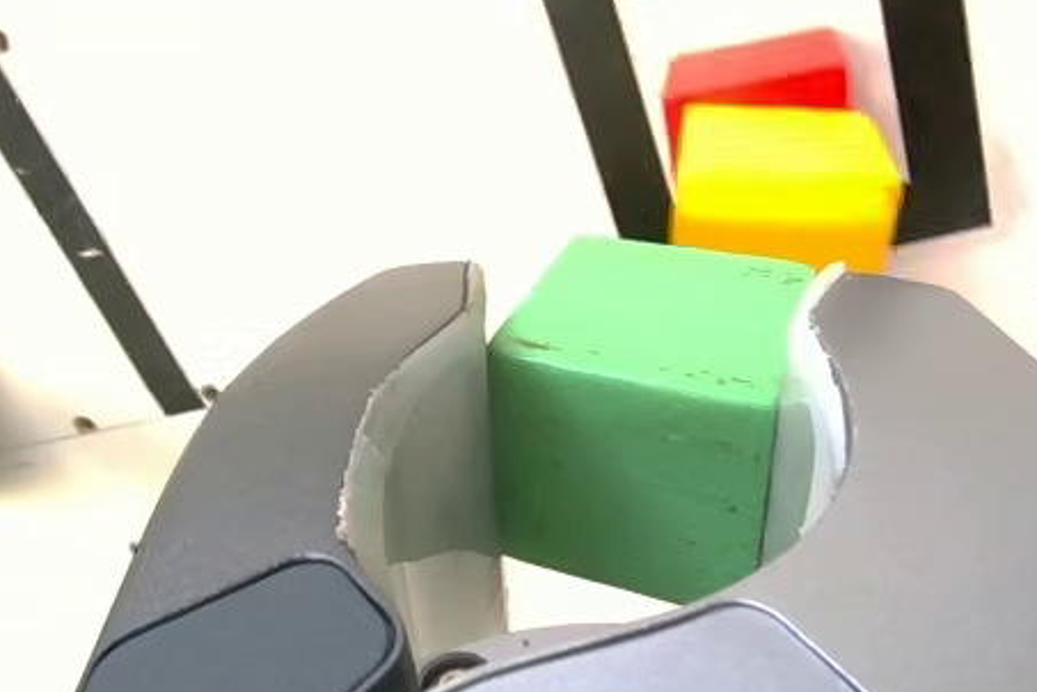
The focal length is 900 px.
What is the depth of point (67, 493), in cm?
38.0
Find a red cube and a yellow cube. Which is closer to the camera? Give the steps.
Red cube: at (793, 69), depth ≈ 19.5 cm
Yellow cube: at (802, 184), depth ≈ 16.3 cm
Comparison: 16.3 < 19.5
Answer: yellow cube
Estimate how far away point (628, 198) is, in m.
0.26
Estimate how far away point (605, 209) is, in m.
0.26
